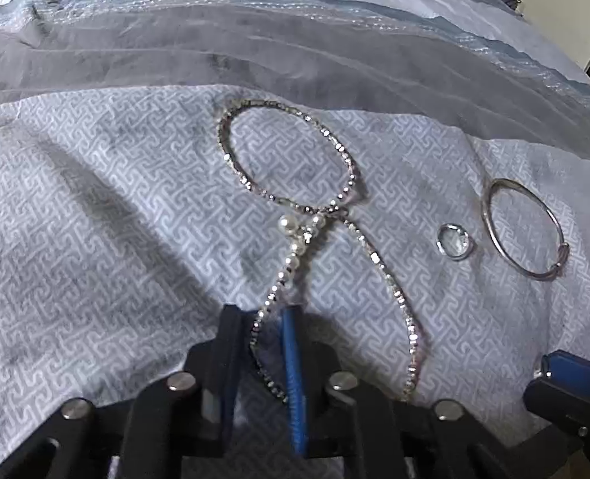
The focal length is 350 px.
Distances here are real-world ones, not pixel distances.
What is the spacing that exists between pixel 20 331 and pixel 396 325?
0.131 m

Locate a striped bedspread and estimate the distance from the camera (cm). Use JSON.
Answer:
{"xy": [98, 206], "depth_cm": 11.5}

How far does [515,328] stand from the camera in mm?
131

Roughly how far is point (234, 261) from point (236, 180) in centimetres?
3.7

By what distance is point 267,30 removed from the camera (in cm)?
22.3

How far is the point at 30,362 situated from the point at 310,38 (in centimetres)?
26.0

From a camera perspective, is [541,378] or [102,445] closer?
[102,445]

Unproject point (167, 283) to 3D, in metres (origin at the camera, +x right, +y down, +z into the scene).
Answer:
(-0.041, 0.015, 0.107)

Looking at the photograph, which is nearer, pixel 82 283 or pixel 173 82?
pixel 82 283

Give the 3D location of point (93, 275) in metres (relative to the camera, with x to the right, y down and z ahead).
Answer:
(-0.066, 0.013, 0.101)

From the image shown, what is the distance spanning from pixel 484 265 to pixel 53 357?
178 mm

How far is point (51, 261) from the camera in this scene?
0.325 feet

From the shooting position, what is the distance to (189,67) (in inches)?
6.66

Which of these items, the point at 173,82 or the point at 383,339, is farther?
the point at 173,82

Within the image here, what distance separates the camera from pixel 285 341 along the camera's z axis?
3.89 inches

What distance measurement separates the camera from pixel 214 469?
3.19 inches

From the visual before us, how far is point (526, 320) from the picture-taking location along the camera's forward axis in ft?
0.443

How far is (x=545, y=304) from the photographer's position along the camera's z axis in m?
0.142
